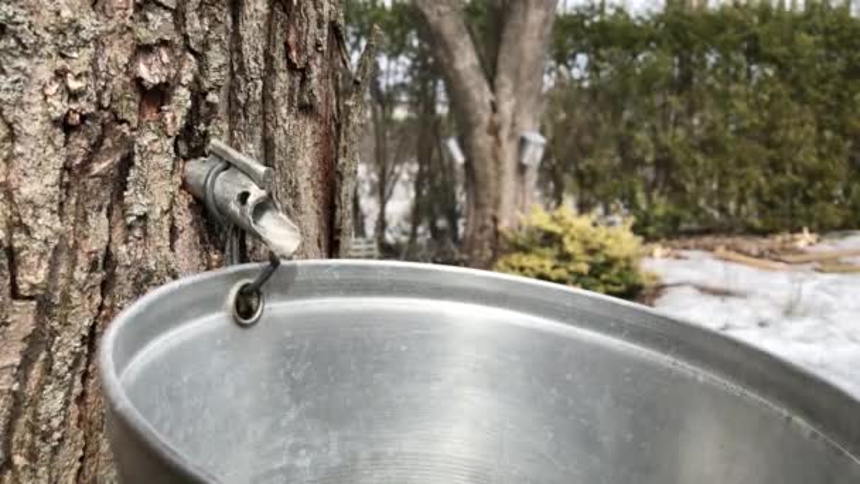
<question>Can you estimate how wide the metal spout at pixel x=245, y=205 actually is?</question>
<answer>1.0 in</answer>
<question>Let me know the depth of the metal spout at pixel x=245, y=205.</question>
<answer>18.3 in</answer>
